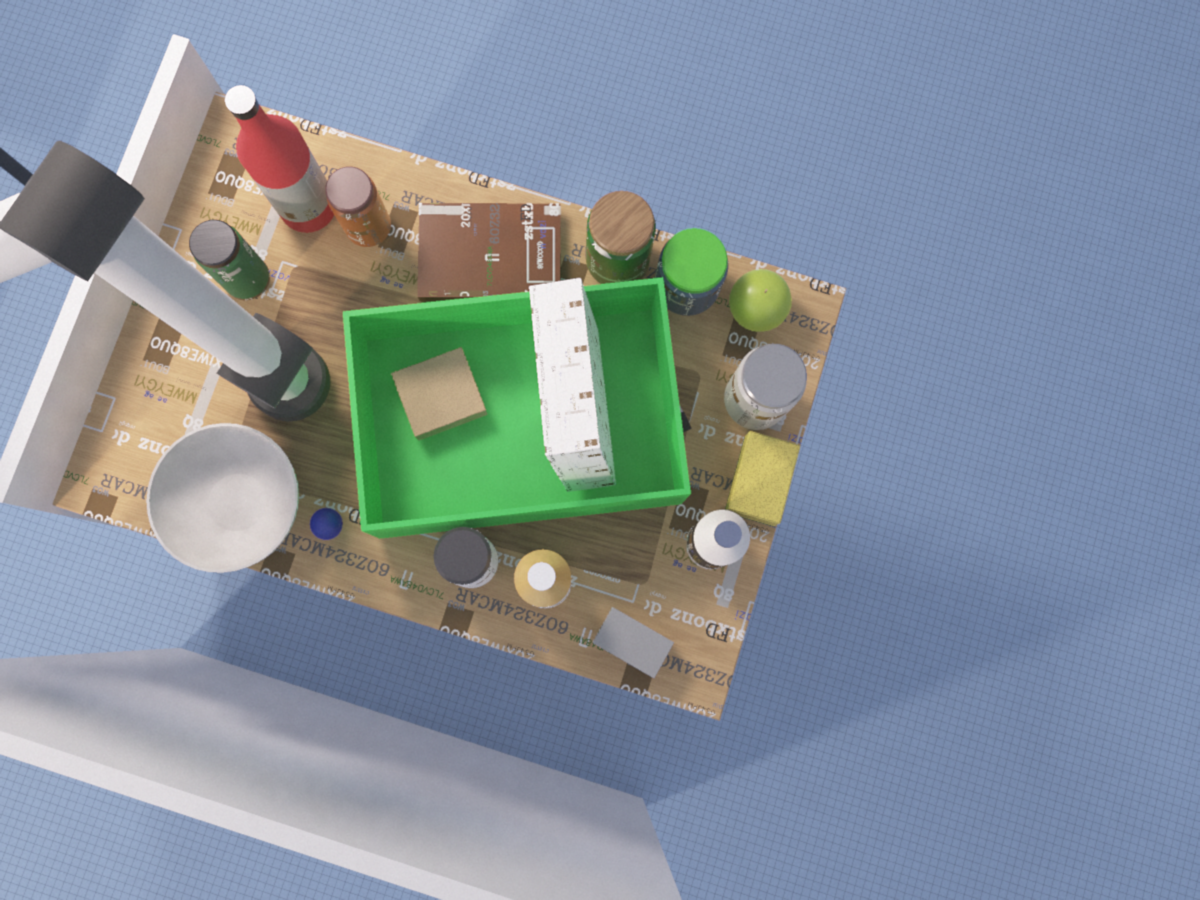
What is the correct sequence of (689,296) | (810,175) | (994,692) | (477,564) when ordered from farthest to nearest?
(810,175) → (994,692) → (689,296) → (477,564)

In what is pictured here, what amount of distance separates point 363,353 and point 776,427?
0.529 meters

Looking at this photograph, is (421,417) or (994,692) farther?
(994,692)

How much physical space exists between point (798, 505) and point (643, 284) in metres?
0.940

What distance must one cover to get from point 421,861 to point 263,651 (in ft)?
3.603

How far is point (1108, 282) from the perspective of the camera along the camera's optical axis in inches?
88.85

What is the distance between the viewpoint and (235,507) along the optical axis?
1.415 metres

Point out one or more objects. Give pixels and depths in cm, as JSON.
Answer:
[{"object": "jar", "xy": [229, 259], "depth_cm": 132.3}, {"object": "can", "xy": [465, 557], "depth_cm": 129.4}]

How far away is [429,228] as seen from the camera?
1456mm

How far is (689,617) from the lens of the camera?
1.411 meters

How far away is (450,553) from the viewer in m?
1.294

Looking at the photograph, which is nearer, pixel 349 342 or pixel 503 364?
pixel 349 342

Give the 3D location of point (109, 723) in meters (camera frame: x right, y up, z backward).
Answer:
(-0.552, -0.308, -1.280)

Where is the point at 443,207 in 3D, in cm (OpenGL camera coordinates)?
(-20.1, 31.2, -146.1)

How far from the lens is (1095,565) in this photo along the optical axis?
7.123 ft

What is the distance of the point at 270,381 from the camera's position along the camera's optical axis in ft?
4.241

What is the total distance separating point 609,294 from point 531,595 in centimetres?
37.4

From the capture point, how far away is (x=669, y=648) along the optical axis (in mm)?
1363
